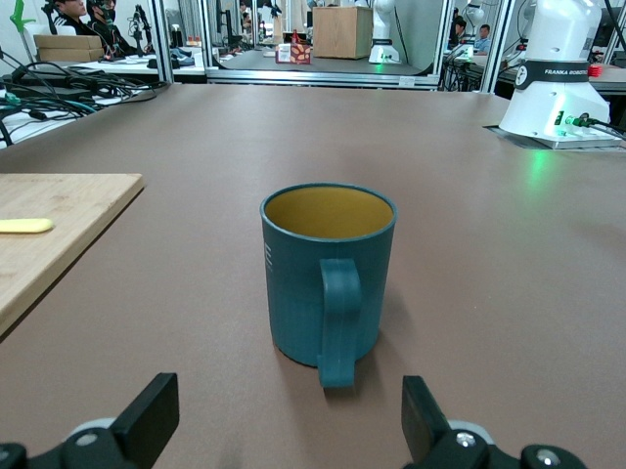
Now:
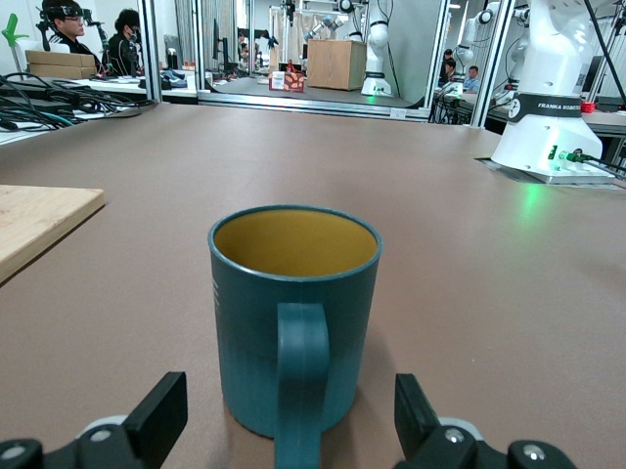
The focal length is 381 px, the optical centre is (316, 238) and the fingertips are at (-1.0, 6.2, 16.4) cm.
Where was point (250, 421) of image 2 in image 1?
[297, 355]
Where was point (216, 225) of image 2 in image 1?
[265, 200]
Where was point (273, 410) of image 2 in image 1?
[316, 344]
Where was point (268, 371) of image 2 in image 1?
[312, 313]
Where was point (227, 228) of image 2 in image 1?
[273, 202]
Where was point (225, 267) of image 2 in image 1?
[276, 233]
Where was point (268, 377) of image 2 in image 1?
[312, 318]
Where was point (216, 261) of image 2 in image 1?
[269, 229]
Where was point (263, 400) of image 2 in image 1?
[308, 336]
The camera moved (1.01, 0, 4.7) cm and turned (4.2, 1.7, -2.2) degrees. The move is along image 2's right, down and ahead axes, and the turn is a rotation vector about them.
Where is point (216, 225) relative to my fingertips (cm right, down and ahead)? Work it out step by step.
Same point in image 1: (265, 200)
Lens distortion: small
Corrected for the turn = (265, 200) rotated by (-4.2, -1.7, 2.2) degrees = (255, 226)
Shift in x = 255 - 216 = 39 px
Pixels from centre = 255 - 316 = -61 px
Depth = (focal length * move right - pixels from centre * move ahead) / shift = (381 * 1.01 - (-61) * 4.7) / 39 = (384.81 - (-286.7)) / 39 = 671.51 / 39 = 17.2 cm
Right of the camera = (x - centre x) * depth / focal length = (216 - 316) * 17.2 / 381 = -4.5 cm
Down from the camera = (y - centre y) * depth / focal length = (225 - 238) * 17.2 / 381 = -0.6 cm
Offset = (right, down, depth) - fingertips = (-4.5, -0.6, 17.2) - (-1.0, 6.2, 16.4) = (-3.5, -6.8, 0.8) cm
Would closing now pinch that exact spot? no
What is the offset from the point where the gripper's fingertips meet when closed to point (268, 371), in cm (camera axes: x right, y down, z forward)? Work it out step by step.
Same point in image 1: (312, 313)
Lens distortion: small
Corrected for the turn = (312, 313) rotated by (-4.2, -1.7, 2.2) degrees = (297, 342)
Shift in x = 297 - 268 = 29 px
Pixels from centre = 297 - 316 = -19 px
Depth = (focal length * move right - pixels from centre * move ahead) / shift = (381 * 1.01 - (-19) * 4.7) / 29 = (384.81 - (-89.3)) / 29 = 474.11 / 29 = 16.3 cm
Right of the camera = (x - centre x) * depth / focal length = (268 - 316) * 16.3 / 381 = -2.1 cm
Down from the camera = (y - centre y) * depth / focal length = (371 - 238) * 16.3 / 381 = 5.7 cm
Offset = (right, down, depth) - fingertips = (-2.1, 5.7, 16.3) - (-1.0, 6.2, 16.4) = (-1.1, -0.5, -0.1) cm
Would closing now pinch that exact spot? yes
